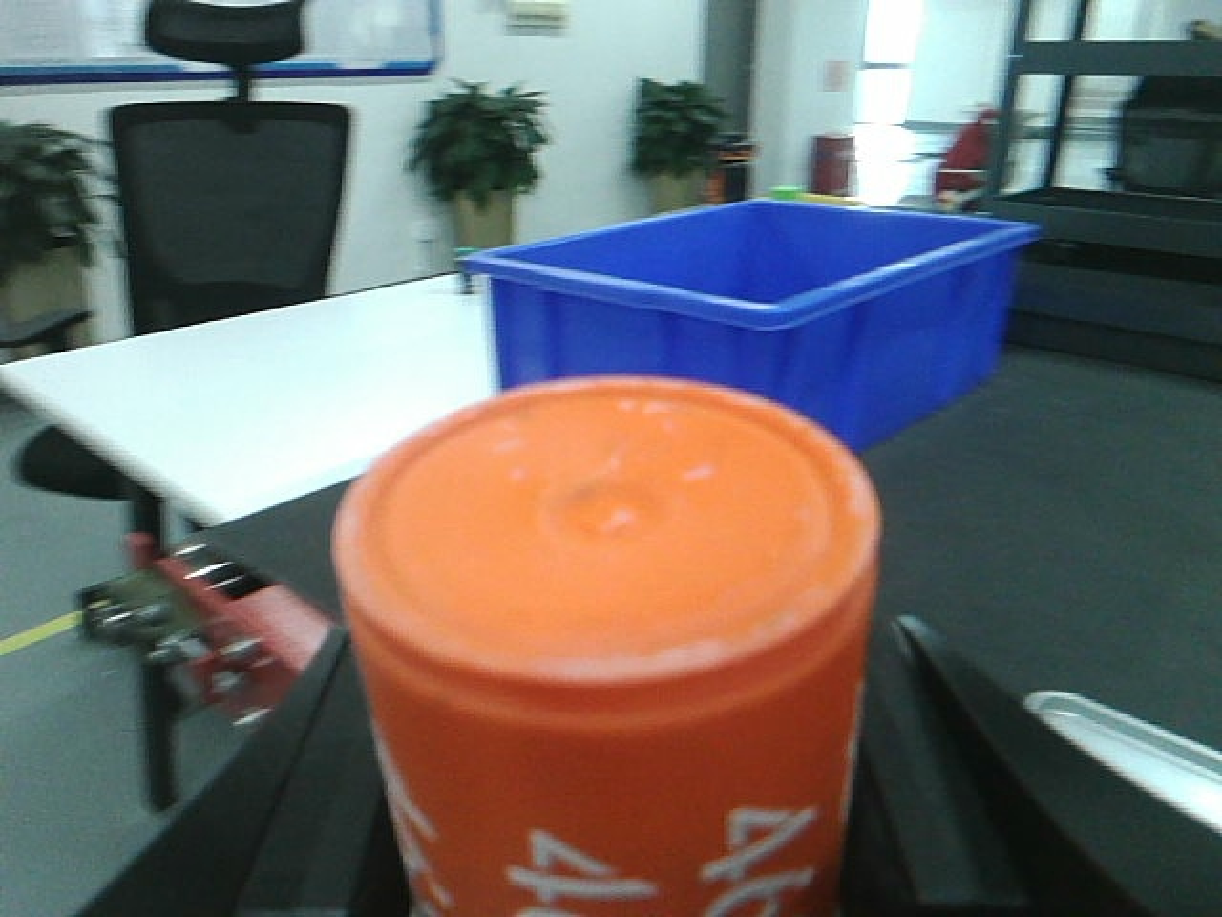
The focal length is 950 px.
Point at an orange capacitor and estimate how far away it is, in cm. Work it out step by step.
Location: (608, 631)
Edge pixels: (354, 647), (865, 647)
Size in the image = 865 − 354 = 511 px
Actual size ≈ 4.1 cm
Distance from the camera = focal length × actual size ÷ size in the image = 950 × 4.1 ÷ 511 = 7.6 cm
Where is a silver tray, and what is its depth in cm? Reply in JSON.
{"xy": [1129, 744], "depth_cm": 50.5}
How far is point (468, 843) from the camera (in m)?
0.075
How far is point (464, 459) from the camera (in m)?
0.092
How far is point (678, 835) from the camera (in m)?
0.071
